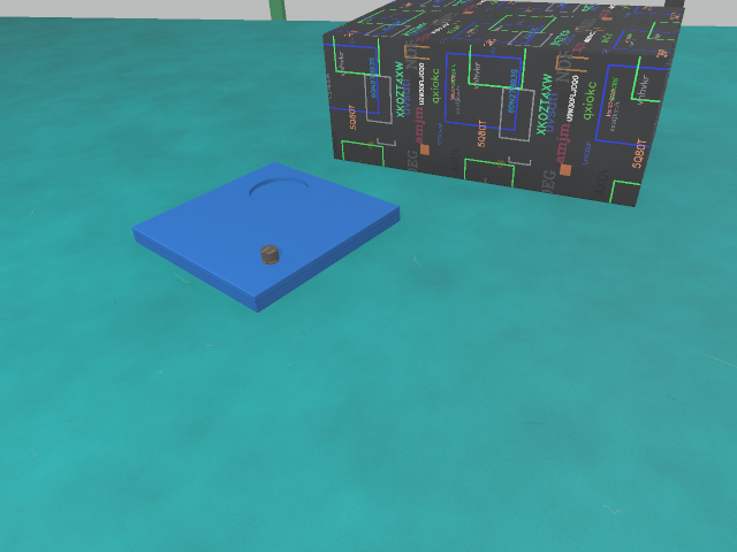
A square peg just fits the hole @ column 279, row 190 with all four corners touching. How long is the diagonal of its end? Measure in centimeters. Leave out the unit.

4.0

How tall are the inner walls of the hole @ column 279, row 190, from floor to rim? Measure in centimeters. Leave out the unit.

0.3

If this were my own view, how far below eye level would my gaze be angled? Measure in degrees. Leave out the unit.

35

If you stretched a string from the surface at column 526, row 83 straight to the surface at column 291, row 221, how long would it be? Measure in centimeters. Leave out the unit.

16.5

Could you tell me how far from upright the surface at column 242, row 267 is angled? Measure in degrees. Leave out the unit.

90

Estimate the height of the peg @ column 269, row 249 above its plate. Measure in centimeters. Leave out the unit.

0.7

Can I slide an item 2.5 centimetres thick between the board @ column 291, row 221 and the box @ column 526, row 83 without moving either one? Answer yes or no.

Yes.

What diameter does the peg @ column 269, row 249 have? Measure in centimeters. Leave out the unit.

0.9

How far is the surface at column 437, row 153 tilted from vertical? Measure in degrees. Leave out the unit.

0

